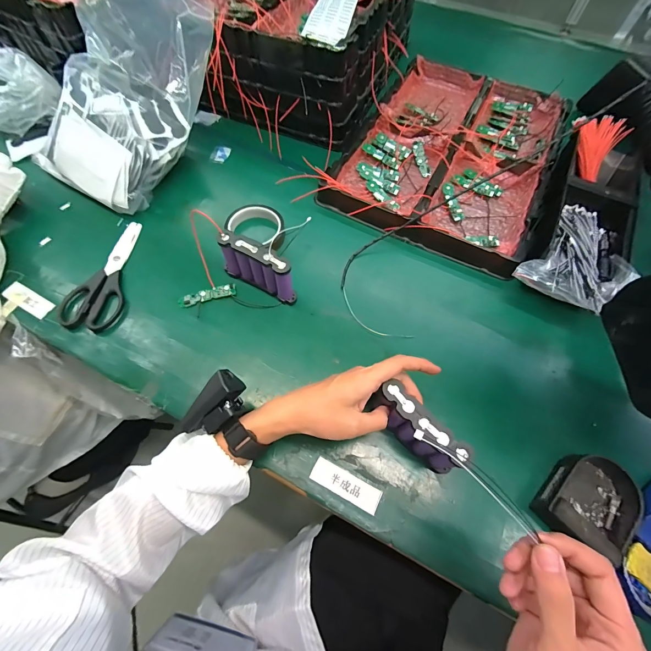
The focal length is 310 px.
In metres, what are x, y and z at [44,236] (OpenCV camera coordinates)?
(-0.462, -0.147, 0.516)

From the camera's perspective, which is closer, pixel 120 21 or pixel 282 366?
pixel 282 366

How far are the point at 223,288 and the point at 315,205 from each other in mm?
238

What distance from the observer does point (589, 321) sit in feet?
1.46

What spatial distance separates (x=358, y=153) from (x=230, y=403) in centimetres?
53.0

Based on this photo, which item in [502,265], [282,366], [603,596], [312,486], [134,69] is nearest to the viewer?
[603,596]

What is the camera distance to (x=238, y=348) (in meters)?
0.43

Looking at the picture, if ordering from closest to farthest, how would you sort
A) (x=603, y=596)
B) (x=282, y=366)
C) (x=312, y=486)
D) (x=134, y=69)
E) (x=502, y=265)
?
(x=603, y=596) → (x=312, y=486) → (x=282, y=366) → (x=502, y=265) → (x=134, y=69)

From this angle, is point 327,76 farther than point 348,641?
Yes

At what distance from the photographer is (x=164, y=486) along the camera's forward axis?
295 millimetres

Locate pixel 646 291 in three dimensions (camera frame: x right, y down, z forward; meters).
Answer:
(0.280, -0.030, 0.274)

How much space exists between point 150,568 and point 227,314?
0.953ft

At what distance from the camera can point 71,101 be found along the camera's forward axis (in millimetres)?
491

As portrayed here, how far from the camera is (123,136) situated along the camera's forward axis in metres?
0.50

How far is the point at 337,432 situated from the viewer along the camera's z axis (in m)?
0.31

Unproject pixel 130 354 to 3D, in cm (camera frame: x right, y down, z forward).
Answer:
(-26.1, 3.9, 42.0)

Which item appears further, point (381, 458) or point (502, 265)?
point (502, 265)

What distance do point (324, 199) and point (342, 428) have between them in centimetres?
41.8

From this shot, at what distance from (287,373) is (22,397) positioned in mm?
513

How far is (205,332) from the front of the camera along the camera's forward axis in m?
0.43

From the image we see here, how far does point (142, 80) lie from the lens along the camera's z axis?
1.824 feet

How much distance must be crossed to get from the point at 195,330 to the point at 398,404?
0.29 m

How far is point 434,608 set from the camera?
0.41 metres
